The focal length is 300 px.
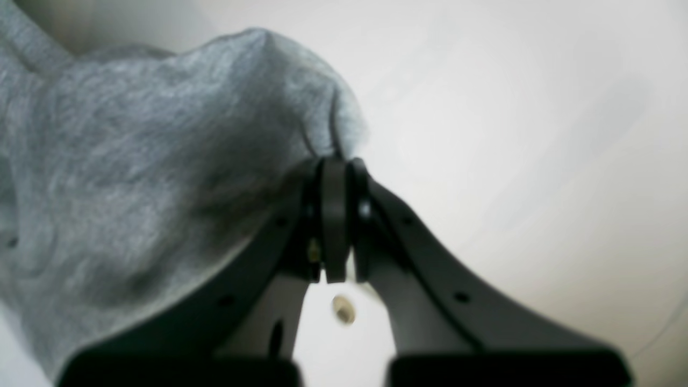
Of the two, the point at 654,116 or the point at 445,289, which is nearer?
the point at 445,289

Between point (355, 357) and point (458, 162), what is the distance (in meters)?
0.465

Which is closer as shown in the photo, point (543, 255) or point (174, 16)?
point (174, 16)

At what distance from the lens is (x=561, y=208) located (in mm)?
574

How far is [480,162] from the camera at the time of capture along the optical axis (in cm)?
54.5

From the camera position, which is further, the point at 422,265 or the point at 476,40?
the point at 476,40

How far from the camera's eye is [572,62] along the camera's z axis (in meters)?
0.450

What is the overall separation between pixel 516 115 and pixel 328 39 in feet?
1.102

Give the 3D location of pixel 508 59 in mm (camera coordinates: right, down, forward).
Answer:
(257, -209, 456)

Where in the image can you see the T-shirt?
(134, 160)

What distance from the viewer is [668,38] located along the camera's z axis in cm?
42.0

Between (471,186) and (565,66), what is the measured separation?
0.789 feet

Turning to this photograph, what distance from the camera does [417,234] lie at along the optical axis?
0.079 metres

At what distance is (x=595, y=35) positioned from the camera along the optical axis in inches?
16.92

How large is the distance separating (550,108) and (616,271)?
16.66 inches

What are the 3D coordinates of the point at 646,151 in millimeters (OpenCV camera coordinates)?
(521, -73, 498)

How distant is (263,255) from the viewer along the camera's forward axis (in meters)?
0.072

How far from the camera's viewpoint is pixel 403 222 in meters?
0.086
